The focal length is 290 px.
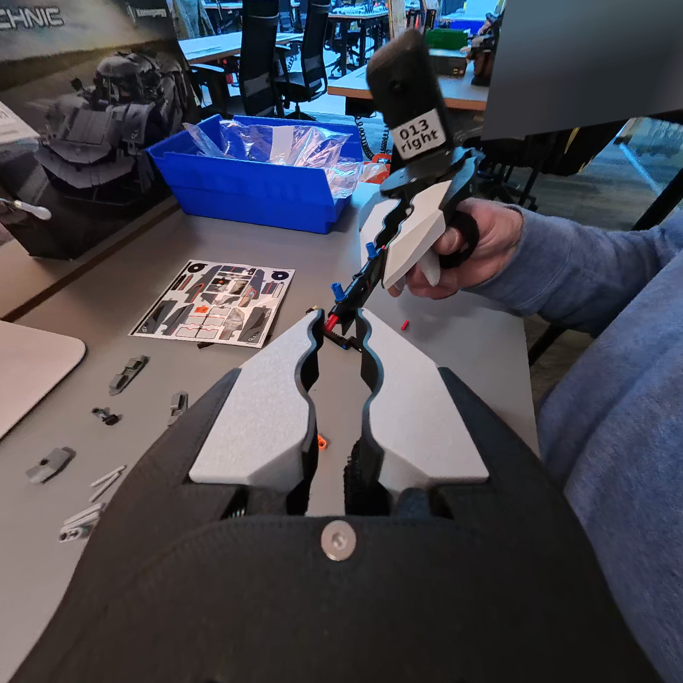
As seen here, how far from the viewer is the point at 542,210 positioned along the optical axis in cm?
207.8

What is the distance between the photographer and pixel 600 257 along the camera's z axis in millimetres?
285

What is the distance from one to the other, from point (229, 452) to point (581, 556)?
0.07 meters

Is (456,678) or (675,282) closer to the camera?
(456,678)

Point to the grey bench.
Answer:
[229, 236]

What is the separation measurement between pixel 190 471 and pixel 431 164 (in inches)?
10.71

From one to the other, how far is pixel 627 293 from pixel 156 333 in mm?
511

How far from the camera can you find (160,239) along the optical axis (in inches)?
18.02

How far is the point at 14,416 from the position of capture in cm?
26.1

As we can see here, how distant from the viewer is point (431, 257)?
210mm

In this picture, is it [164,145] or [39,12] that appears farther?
[164,145]

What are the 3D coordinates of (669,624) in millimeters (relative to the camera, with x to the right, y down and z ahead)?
(163, 141, 142)

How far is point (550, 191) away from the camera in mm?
2280

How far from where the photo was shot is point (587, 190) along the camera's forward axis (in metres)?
2.32

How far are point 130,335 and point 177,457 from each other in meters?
0.34

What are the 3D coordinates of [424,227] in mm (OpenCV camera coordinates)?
(53, -73, 184)

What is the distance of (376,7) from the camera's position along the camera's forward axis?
4.93 metres

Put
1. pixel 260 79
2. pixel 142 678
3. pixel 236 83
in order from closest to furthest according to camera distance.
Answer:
pixel 142 678 → pixel 260 79 → pixel 236 83
